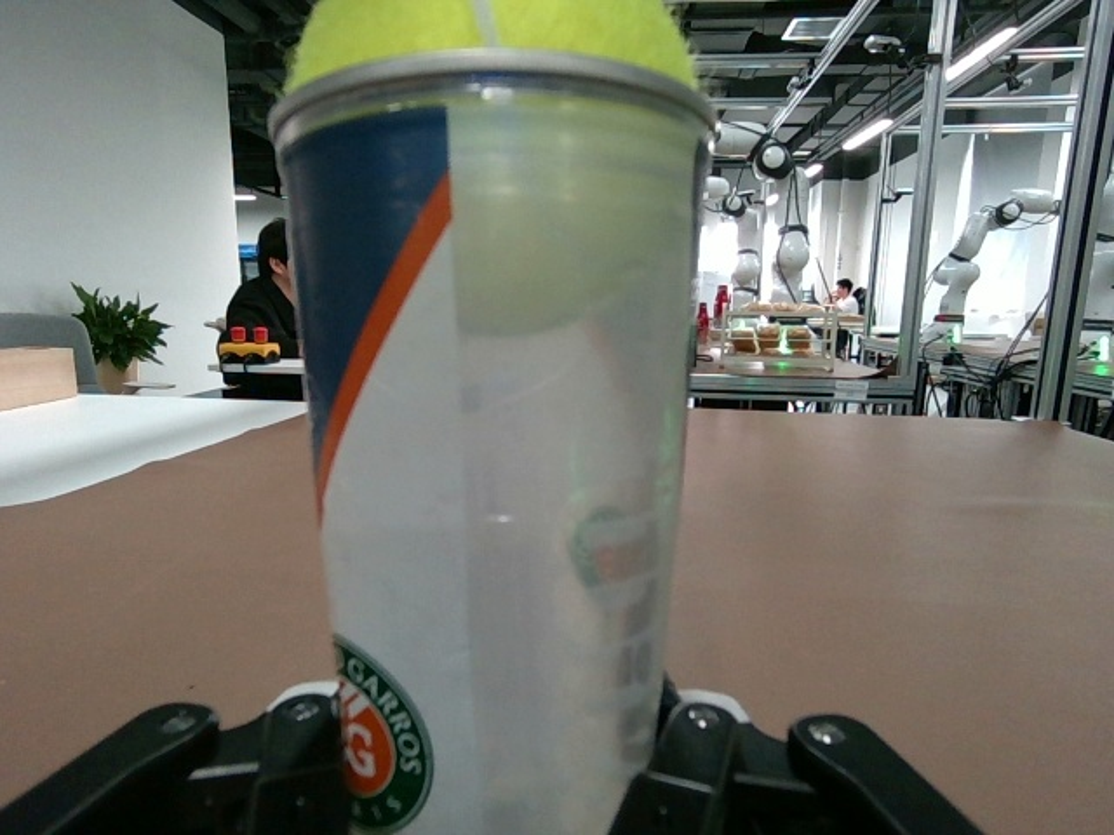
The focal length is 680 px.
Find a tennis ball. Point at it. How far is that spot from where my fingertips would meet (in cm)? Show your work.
Where the fingertips would meet: at (520, 680), depth ≈ 16.4 cm
Tennis ball: at (350, 33), depth ≈ 7.3 cm
Ahead = object depth - fingertip depth = 7.3 - 16.4 = -9.1 cm
Right of the fingertips ≈ -1.3 cm
Down from the fingertips ≈ -10.5 cm
Straight-line distance = √(ahead² + right² + down²) = √((-9.1)² + (-1.3)² + (-10.5)²) = 14.0 cm
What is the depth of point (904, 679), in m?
0.33
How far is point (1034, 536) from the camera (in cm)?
53.9
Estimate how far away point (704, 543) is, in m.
0.52
